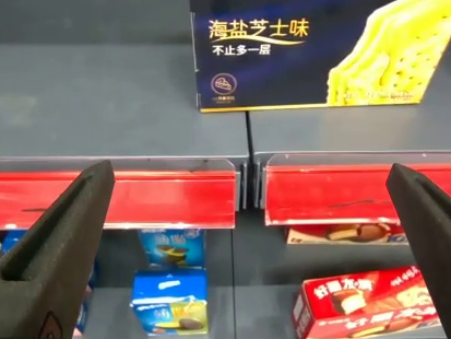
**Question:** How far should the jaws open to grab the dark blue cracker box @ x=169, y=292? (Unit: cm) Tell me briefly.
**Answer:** It's about 9.4 cm across.

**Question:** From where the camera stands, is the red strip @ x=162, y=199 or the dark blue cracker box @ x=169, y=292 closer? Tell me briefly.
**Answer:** The red strip is closer.

